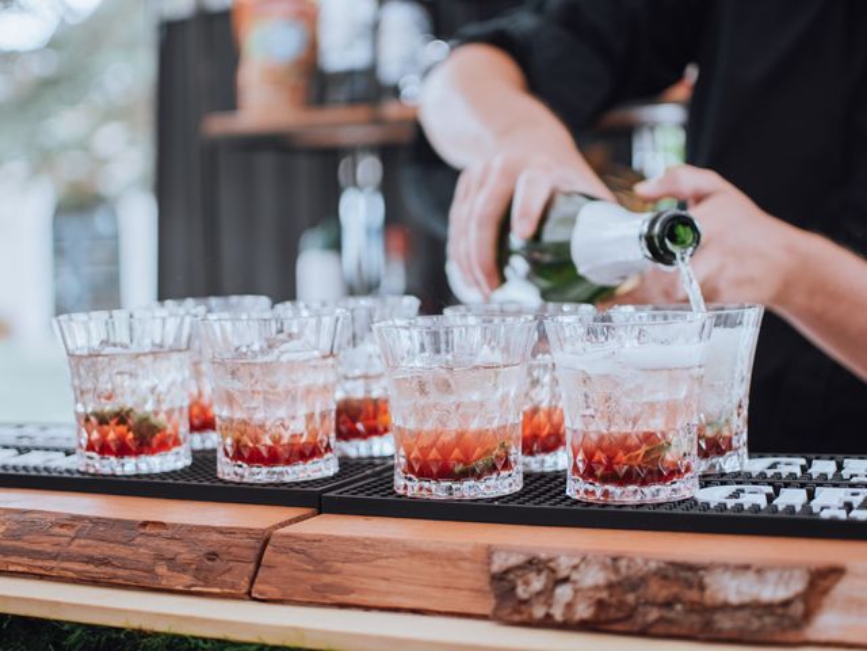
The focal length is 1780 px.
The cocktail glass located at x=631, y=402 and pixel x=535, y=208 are 9.4 in apart.
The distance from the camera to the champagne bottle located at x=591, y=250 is 45.4 in.
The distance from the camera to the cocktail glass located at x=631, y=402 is 37.8 in.
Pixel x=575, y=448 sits 38.4 in from the camera.
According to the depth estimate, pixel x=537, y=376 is 41.9 in from the camera.
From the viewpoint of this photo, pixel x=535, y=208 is 45.8 in away.
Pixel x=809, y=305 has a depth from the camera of 48.6 in.
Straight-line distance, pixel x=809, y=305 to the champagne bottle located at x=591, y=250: 7.1 in.
